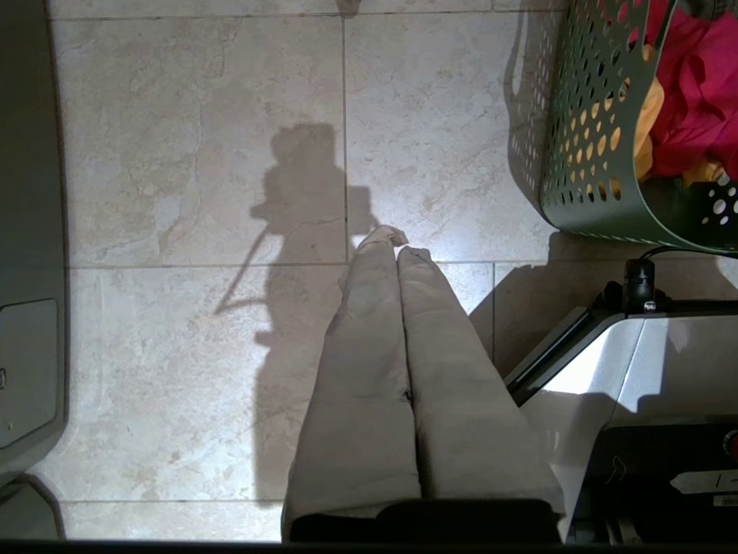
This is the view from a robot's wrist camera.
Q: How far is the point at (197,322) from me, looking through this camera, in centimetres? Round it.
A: 74 centimetres.
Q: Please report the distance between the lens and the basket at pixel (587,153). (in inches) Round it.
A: 21 inches.
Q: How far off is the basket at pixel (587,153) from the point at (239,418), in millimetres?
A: 586 millimetres.
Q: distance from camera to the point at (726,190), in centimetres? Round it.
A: 66 centimetres.
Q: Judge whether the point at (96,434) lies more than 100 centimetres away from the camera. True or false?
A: False.
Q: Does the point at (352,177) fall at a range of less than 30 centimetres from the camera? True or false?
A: False.
